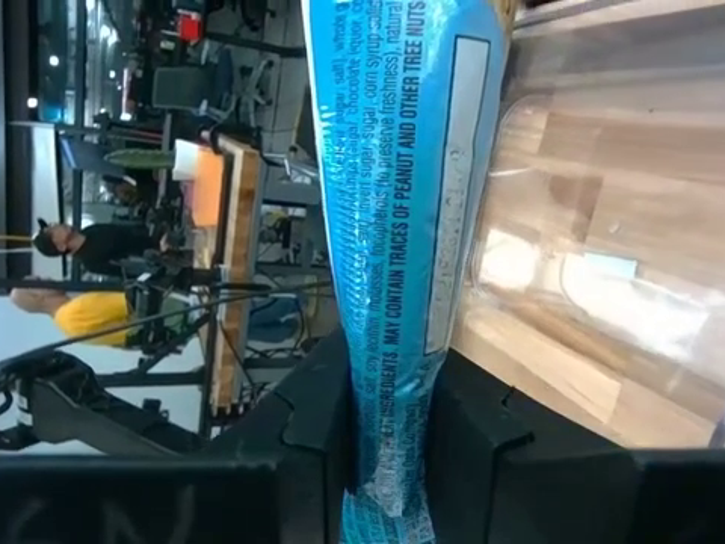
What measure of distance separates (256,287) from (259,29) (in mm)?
3773

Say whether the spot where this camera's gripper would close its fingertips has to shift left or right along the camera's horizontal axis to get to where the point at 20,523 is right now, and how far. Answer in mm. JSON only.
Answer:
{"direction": "left", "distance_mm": 29}

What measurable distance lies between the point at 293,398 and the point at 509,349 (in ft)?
0.95

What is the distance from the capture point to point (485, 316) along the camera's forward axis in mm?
363

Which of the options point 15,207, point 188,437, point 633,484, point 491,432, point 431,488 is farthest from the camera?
point 15,207

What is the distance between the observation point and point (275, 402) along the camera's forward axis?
70mm

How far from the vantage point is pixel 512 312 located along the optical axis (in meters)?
0.34

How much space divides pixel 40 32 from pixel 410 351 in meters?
5.18

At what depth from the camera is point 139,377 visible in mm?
1552

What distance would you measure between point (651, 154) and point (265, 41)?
15.380ft

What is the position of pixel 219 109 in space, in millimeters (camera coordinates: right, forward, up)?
(-1365, 4613, 1551)

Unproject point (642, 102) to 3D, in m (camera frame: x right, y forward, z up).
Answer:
(0.143, 0.254, 0.087)

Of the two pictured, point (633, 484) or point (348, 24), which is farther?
point (348, 24)

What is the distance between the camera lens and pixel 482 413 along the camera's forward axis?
69 mm

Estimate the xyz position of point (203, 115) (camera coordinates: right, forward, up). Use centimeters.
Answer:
(-152.3, 460.5, 149.3)

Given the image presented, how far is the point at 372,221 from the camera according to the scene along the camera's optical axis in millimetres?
72

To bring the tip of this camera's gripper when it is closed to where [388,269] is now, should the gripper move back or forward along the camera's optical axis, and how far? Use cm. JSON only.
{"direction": "back", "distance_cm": 3.6}

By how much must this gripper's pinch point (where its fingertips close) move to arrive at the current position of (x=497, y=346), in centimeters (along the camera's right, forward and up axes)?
(8.9, 24.0, -3.5)

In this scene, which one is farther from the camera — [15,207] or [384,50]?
[15,207]

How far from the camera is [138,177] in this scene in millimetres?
2893

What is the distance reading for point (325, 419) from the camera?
0.216 feet

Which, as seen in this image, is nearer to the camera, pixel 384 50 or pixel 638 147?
pixel 384 50

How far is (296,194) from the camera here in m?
1.45

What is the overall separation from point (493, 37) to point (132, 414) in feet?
1.59

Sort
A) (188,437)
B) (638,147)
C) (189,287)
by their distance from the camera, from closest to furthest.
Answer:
(638,147) < (188,437) < (189,287)

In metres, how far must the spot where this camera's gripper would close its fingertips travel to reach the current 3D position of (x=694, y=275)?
0.19

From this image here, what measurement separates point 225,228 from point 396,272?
142.2 cm
